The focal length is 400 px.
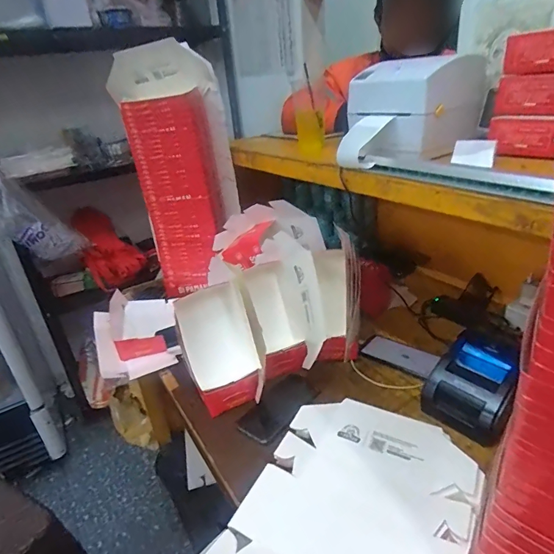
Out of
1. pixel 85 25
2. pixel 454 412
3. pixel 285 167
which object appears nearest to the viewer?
pixel 454 412

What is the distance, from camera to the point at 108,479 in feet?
5.268

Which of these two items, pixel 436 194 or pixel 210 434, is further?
pixel 210 434

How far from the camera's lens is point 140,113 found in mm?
949

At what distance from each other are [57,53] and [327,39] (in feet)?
3.591

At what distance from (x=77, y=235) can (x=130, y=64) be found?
0.744 metres

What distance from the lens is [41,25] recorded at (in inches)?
54.68

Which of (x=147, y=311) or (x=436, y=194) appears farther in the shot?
(x=147, y=311)

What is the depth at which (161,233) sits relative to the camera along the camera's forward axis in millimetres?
1140

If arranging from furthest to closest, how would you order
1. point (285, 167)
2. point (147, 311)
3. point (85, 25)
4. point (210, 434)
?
1. point (85, 25)
2. point (147, 311)
3. point (285, 167)
4. point (210, 434)

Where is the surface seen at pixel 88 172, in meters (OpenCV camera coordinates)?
(-0.791, -0.437, 1.681)

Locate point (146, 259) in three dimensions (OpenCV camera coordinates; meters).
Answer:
(-0.601, -0.080, 1.848)

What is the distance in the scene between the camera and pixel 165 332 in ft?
3.408

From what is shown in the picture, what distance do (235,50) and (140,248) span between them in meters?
0.988

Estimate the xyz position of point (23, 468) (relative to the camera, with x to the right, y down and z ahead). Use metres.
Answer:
(-1.027, 0.775, 1.622)

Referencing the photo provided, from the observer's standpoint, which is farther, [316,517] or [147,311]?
[147,311]

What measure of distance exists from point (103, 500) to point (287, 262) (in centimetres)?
130.5

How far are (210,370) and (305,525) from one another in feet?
1.042

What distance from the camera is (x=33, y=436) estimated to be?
5.247ft

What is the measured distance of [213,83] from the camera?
1.052 metres

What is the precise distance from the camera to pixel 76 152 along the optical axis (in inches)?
68.80

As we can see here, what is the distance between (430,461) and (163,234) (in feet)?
2.843

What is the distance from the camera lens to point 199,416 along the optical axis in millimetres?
858
